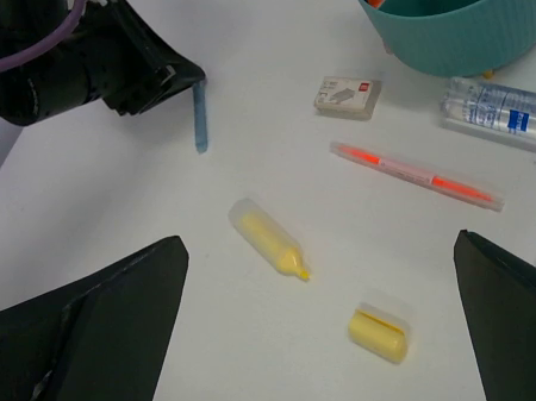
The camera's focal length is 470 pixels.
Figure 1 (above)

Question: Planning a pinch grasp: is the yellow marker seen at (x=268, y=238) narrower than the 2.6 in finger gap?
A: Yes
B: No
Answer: A

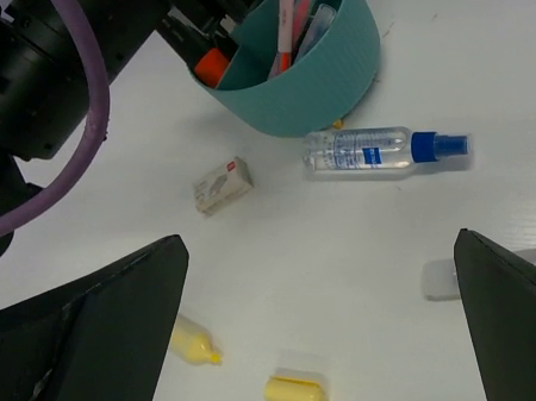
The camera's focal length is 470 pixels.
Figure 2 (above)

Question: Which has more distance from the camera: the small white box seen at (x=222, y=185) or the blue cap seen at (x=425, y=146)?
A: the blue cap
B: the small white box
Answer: B

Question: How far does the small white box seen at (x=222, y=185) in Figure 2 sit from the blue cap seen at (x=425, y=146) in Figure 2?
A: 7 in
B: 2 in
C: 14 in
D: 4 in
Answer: A

